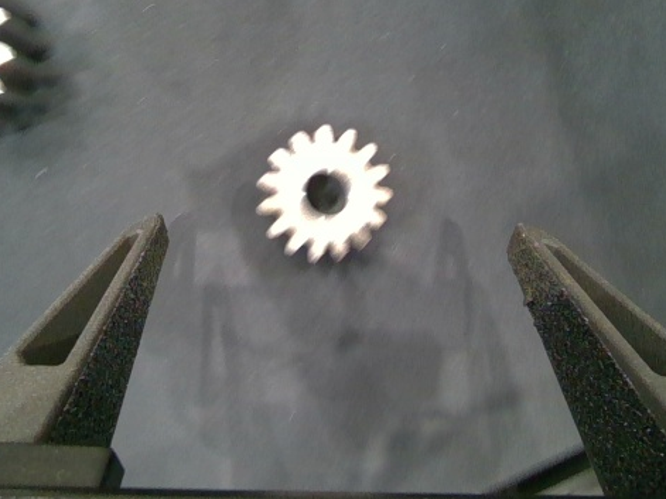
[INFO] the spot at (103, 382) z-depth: 0.082 meters
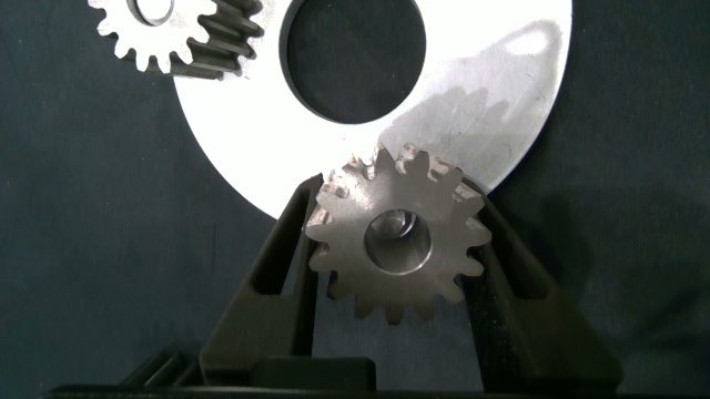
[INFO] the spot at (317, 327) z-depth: 0.159 meters
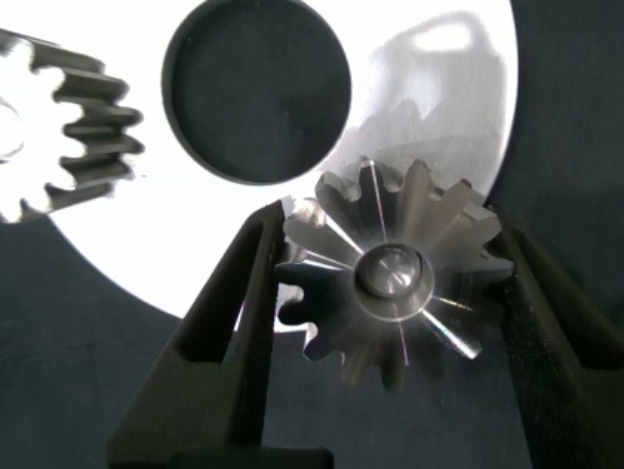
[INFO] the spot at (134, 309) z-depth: 0.155 meters
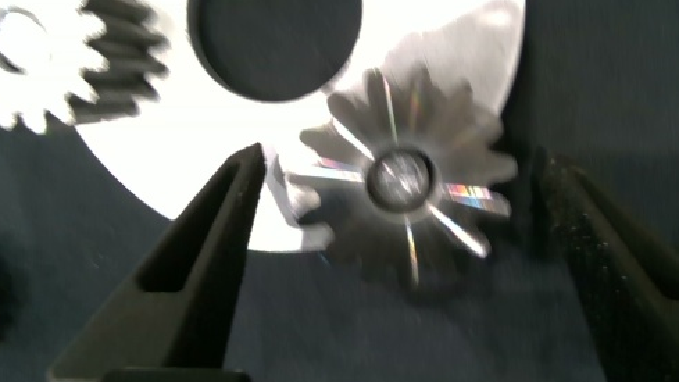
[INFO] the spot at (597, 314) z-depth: 0.091 meters
